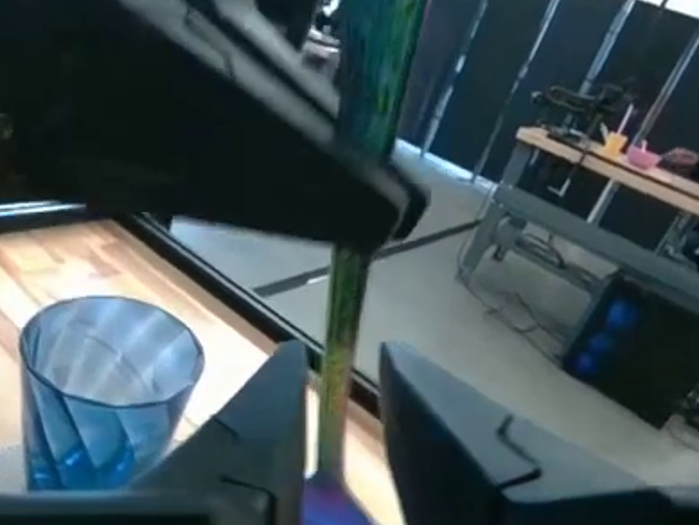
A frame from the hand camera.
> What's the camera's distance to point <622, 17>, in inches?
172.6
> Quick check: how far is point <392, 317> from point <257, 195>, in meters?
2.434
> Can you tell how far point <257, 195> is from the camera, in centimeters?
9.8
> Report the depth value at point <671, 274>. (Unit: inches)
100.3
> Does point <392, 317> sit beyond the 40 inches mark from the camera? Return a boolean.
True
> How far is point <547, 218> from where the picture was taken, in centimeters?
286.0
